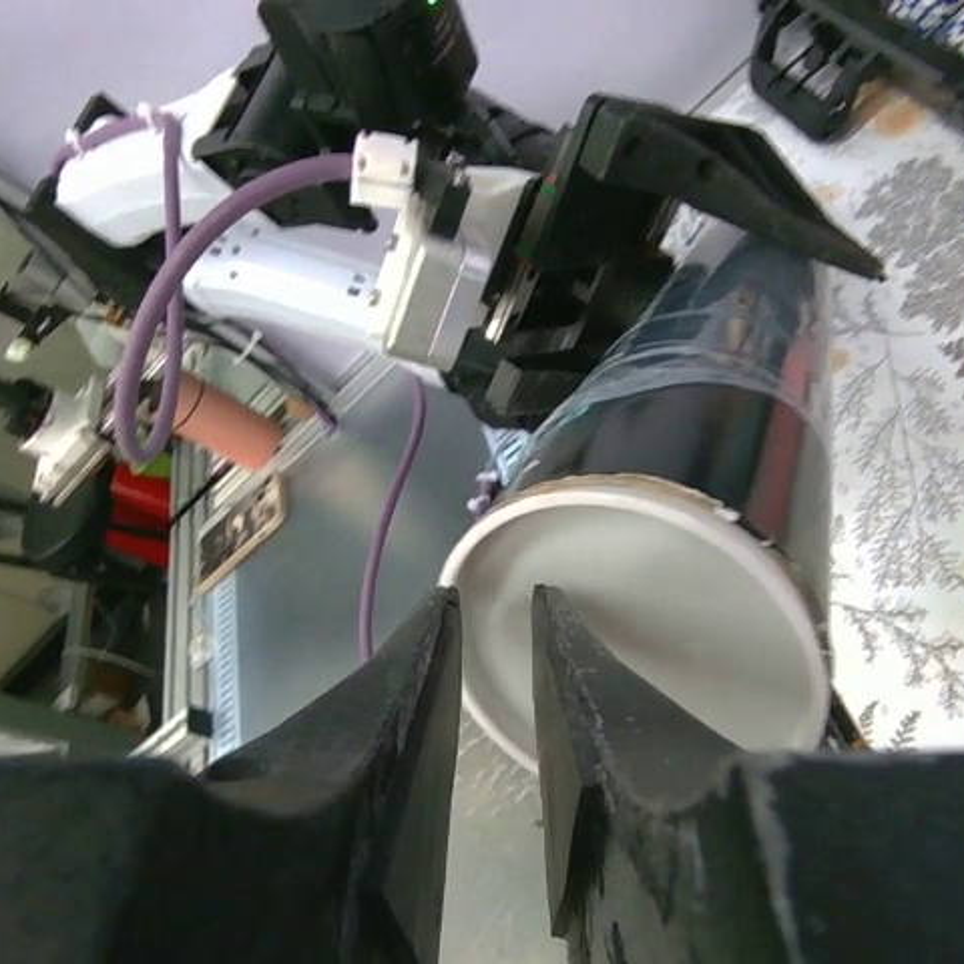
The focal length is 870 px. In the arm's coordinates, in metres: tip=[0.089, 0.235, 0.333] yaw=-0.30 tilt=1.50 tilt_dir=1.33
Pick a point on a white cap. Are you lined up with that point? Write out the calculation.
White cap: at (647, 625)
Where the gripper would land if lowered vertically: (495, 598)
Offset right in the image ~ 0.021 m
Offset up in the image ~ -0.007 m
Image right, in the arm's axes = (cos(yaw), sin(yaw)) = (cos(-0.30), sin(-0.30)) = (0.955, -0.296)
Image up, in the arm's axes = (-sin(yaw), cos(yaw)) = (0.296, 0.955)
Move = offset right * image right + offset up * image up = 0.021 * (0.955, -0.296) + (-0.007) * (0.296, 0.955) = (0.018, -0.013) m
Goal = tip + move = (0.089, 0.235) + (0.018, -0.013) = (0.107, 0.222) m
Distance to move = sqrt(0.018**2 + (-0.013)**2) = 0.022 m
Lined up (within 0.02 m)? 0.022 >= 0.02, so no
